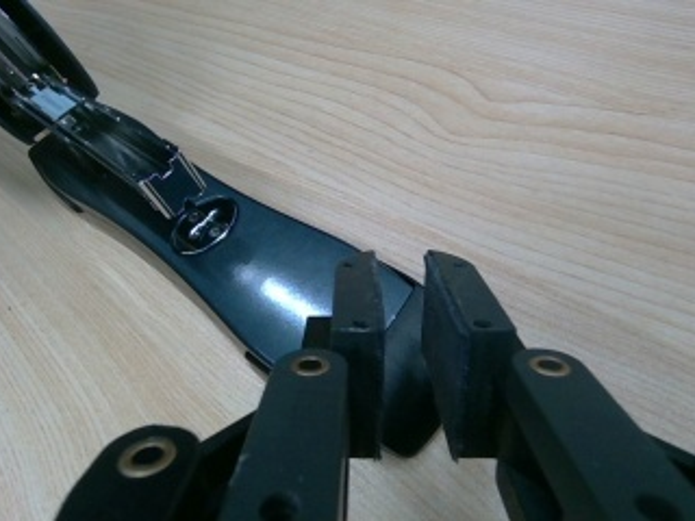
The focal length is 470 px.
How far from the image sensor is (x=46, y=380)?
0.175 meters

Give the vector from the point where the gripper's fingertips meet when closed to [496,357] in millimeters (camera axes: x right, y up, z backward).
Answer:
(12, -9, 38)

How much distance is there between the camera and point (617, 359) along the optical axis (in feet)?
0.424

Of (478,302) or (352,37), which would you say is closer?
(478,302)

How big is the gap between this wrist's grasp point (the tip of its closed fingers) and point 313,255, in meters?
0.055

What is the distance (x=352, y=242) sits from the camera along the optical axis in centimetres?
17.7

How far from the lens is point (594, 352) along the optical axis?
132 millimetres

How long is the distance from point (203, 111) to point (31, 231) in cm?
10.2

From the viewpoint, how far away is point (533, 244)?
15.7 centimetres

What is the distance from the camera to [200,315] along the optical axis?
17.5 centimetres

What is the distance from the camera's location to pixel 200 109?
10.05 inches

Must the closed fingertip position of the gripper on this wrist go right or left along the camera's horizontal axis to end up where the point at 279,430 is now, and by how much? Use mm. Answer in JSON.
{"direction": "left", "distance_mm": 20}

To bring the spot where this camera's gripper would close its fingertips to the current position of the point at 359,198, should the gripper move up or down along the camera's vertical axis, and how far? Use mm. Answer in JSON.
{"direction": "up", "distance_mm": 31}

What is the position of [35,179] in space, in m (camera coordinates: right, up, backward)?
(-0.167, 0.044, -0.255)

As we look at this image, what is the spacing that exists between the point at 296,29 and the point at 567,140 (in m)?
0.178

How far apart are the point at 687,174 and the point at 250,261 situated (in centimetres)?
15.3

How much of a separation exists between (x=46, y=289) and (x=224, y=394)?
10.6 centimetres

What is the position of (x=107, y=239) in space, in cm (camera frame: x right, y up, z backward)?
(-10.7, 0.9, -21.2)

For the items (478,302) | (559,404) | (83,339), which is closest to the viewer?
(559,404)

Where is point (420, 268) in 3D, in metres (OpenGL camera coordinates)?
(0.025, -0.003, -0.163)

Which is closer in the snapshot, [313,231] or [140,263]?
[313,231]

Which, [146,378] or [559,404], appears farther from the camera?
[146,378]

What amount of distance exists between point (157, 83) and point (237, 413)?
220 millimetres

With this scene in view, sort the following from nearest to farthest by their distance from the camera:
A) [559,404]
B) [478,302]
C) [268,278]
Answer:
[559,404] < [478,302] < [268,278]

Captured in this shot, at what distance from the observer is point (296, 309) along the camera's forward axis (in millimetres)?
151

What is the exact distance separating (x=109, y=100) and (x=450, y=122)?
0.681 feet

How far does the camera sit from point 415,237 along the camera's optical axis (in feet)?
0.560
